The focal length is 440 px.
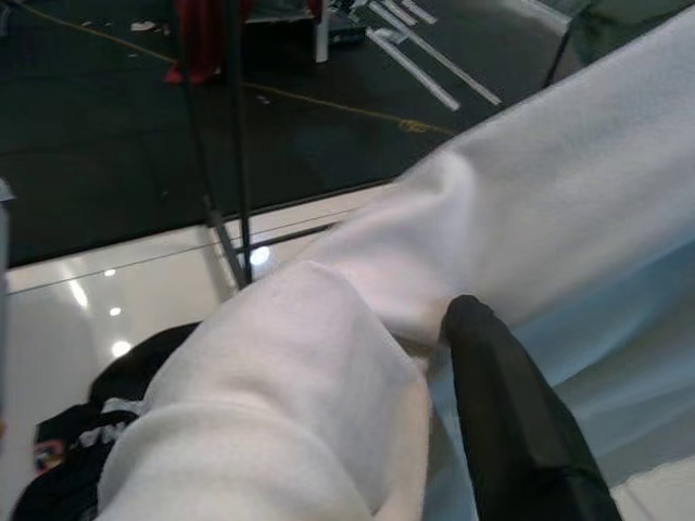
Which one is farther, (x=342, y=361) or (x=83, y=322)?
(x=83, y=322)

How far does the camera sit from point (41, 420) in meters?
0.767

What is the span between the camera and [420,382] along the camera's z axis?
9.9 cm

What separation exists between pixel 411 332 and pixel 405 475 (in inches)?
1.21

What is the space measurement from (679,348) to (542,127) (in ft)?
0.194

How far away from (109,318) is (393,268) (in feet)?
3.132

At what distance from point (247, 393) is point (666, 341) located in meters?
0.094

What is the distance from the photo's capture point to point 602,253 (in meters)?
0.095

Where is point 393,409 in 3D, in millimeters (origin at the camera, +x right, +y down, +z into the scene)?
(9, 32, 91)

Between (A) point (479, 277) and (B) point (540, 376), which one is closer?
(B) point (540, 376)

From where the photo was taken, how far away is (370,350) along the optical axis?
92 millimetres

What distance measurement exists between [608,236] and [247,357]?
0.080 m

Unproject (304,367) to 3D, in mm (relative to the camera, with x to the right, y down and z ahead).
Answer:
(-8, 20, 79)

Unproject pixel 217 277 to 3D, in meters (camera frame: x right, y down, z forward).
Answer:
(-0.294, 0.039, 0.964)

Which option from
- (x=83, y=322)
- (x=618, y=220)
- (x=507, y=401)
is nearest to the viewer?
(x=507, y=401)

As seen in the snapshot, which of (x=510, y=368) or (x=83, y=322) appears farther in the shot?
(x=83, y=322)

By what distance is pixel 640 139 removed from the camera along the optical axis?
0.302ft

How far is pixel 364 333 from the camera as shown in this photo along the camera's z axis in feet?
0.303

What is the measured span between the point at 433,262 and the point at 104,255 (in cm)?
102.6

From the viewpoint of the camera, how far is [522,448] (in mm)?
65

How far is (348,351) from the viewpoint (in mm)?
87

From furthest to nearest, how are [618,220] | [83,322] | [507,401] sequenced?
[83,322], [618,220], [507,401]

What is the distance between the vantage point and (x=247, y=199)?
74.4 centimetres
